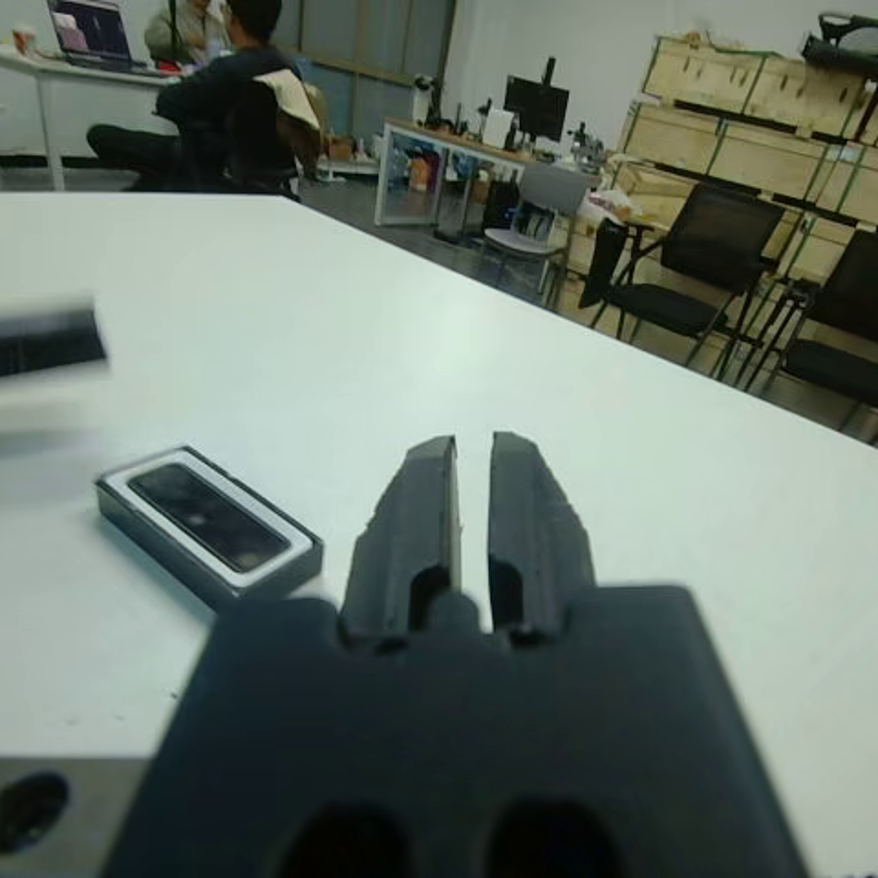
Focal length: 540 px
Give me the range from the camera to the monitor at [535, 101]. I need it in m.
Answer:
3.420 metres
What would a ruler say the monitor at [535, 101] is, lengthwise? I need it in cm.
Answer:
39.3 centimetres
